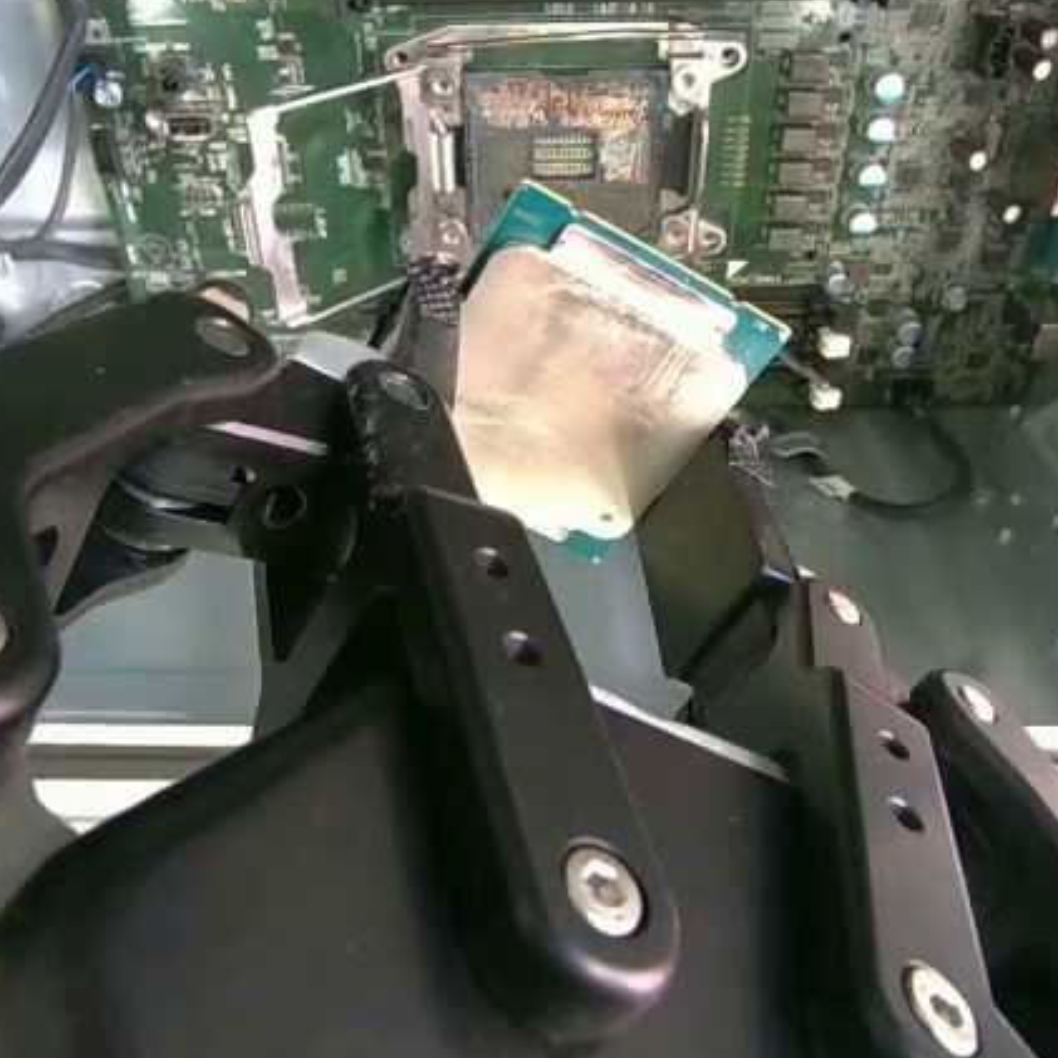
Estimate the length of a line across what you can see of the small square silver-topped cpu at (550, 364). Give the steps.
True size ≈ 4.1 cm
Endpoints: (460, 312), (695, 448)
Size in the image = √((695 − 460)² + (448 − 312)²) = 272 px
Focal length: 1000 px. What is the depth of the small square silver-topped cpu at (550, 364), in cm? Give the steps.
Depth = focal length × true size / size in the image = 1000 × 4.1 / 272 = 15.1 cm
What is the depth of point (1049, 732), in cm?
22.6
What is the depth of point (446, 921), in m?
0.06
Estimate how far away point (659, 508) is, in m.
0.15
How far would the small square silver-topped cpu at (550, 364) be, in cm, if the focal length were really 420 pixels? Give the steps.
Depth = focal length × true size / size in the image = 420 × 4.1 / 272 = 6.3 cm
